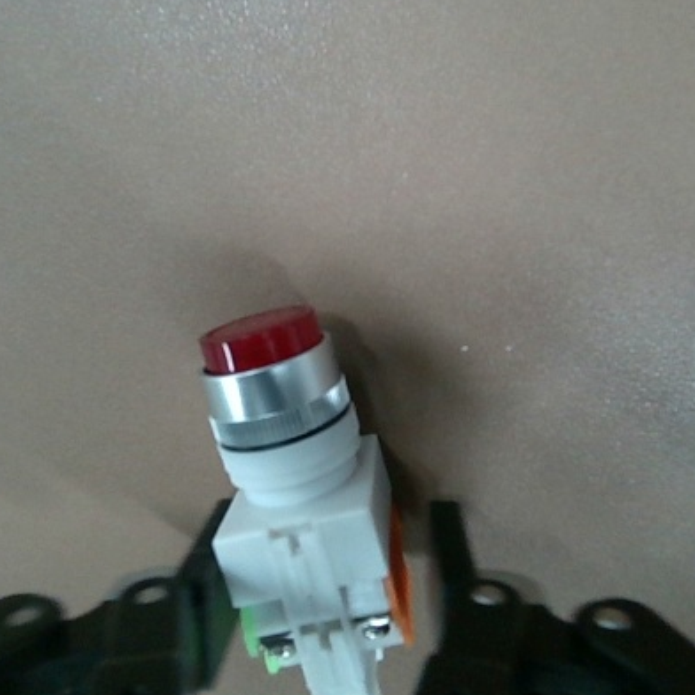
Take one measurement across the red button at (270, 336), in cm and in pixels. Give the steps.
True size ≈ 2.2 cm
Endpoints: (204, 355), (318, 324)
Size in the image = √((318 - 204)² + (355 - 324)²) = 118 px
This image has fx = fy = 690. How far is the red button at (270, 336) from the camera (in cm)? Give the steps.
Distance = focal length × true size / size in the image = 690 × 2.2 / 118 = 12.9 cm
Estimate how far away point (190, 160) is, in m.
0.146
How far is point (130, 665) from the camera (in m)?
0.091
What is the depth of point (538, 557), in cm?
16.4
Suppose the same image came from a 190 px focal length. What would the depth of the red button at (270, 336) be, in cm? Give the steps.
Distance = focal length × true size / size in the image = 190 × 2.2 / 118 = 3.5 cm
